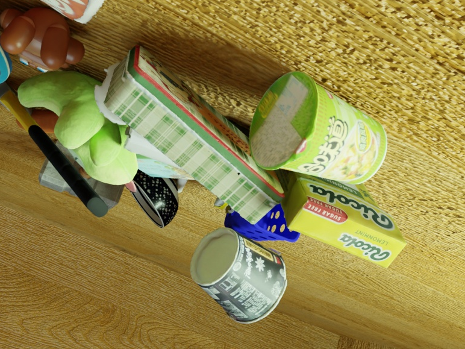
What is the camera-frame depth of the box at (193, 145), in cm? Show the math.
Edges: (113, 69), (274, 206)
Real size across the line of sight ≈ 21.9 cm
Apparent size = √((274 − 113)² + (206 − 69)²) = 211 px
Focal length ≈ 550 px
Depth = focal length × real size ÷ apparent size = 550 × 21.9 ÷ 211 = 57.1 cm
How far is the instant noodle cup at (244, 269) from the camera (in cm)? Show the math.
Edges: (193, 252), (281, 298)
Real size across the line of sight ≈ 16.3 cm
Apparent size = √((281 − 193)² + (298 − 252)²) = 99 px
Depth = focal length × real size ÷ apparent size = 550 × 16.3 ÷ 99 = 90.6 cm
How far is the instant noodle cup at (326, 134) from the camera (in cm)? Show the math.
Edges: (259, 102), (370, 177)
Real size across the line of sight ≈ 13.3 cm
Apparent size = √((370 − 259)² + (177 − 102)²) = 134 px
Depth = focal length × real size ÷ apparent size = 550 × 13.3 ÷ 134 = 54.6 cm
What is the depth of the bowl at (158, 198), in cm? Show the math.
Edges: (158, 177), (159, 227)
Real size across the line of sight ≈ 9.3 cm
Apparent size = √((159 − 158)² + (227 − 177)²) = 50 px
Depth = focal length × real size ÷ apparent size = 550 × 9.3 ÷ 50 = 102.3 cm
